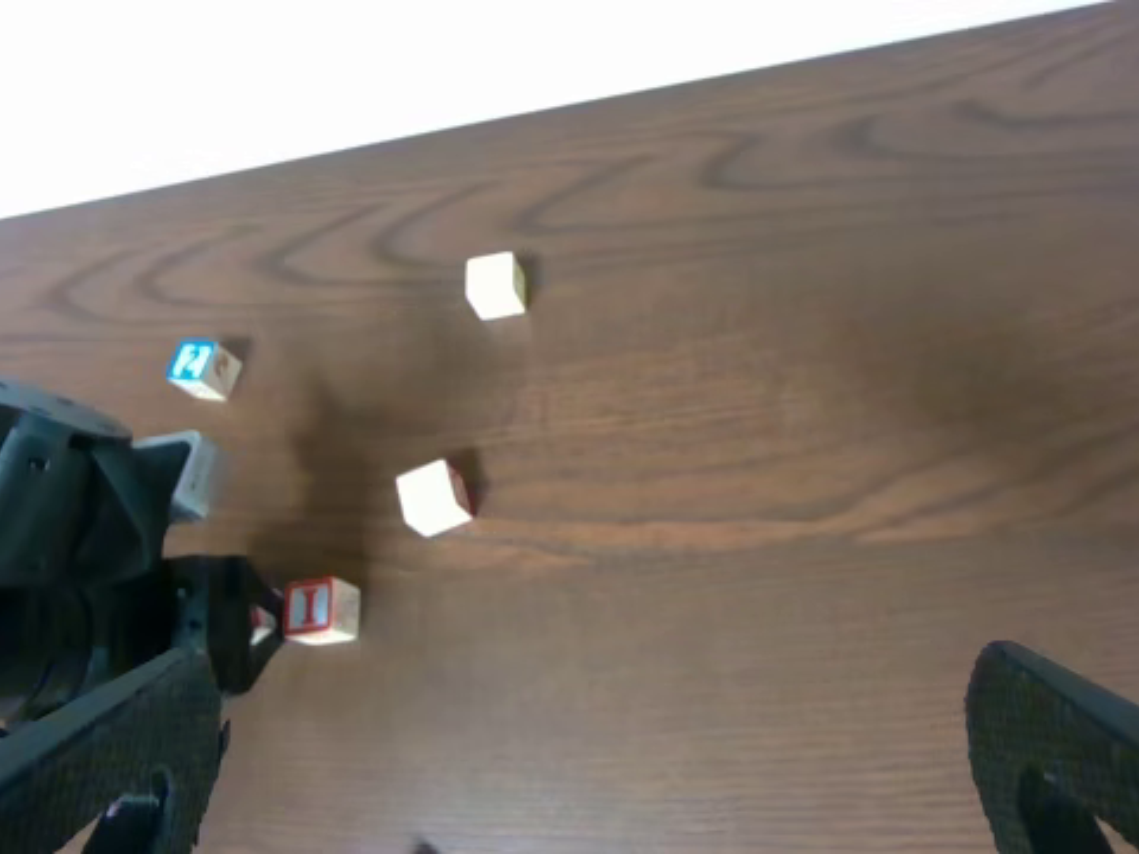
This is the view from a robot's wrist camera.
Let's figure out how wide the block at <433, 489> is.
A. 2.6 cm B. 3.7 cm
B
